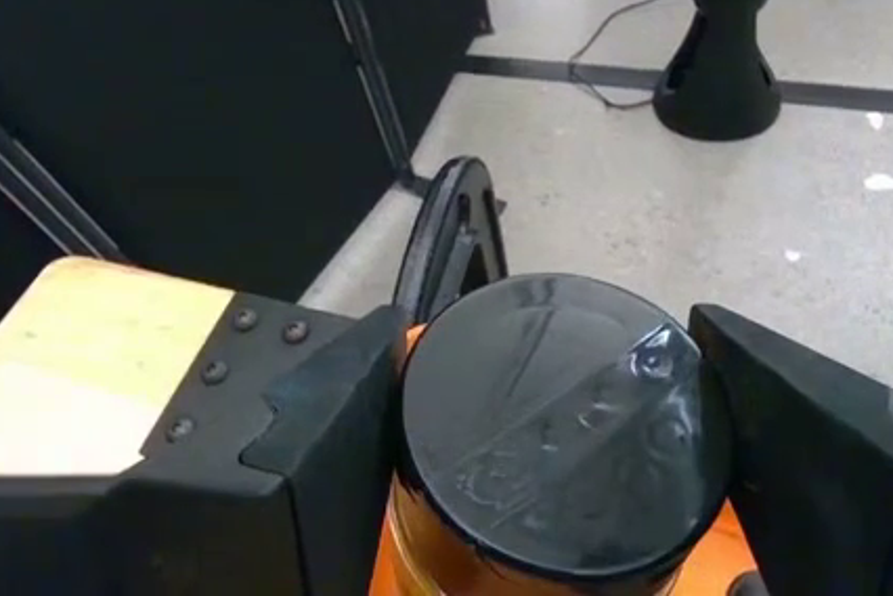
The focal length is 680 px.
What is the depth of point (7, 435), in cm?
23.9
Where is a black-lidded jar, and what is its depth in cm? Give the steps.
Location: (560, 418)
Opposite edges: (403, 434), (730, 434)
Apparent size = 730 - 403 = 327 px
True size ≈ 4.3 cm
Distance = focal length × true size / apparent size = 680 × 4.3 / 327 = 8.9 cm
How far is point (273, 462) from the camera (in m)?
0.061
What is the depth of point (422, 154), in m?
1.468
